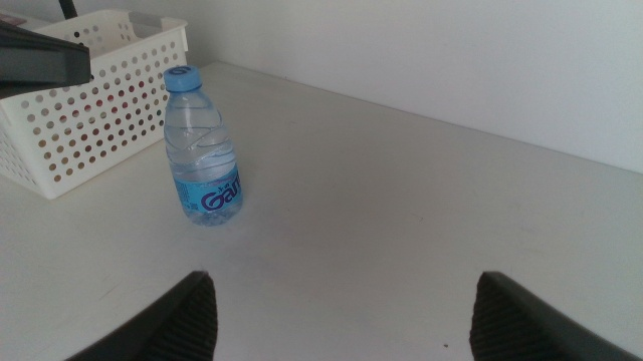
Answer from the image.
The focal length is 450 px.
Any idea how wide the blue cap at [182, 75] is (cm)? about 3.0 cm
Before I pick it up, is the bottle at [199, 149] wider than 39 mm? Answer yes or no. yes
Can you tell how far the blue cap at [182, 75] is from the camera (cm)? about 39.6 cm
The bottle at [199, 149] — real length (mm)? about 168 mm
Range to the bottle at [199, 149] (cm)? about 43.1 cm
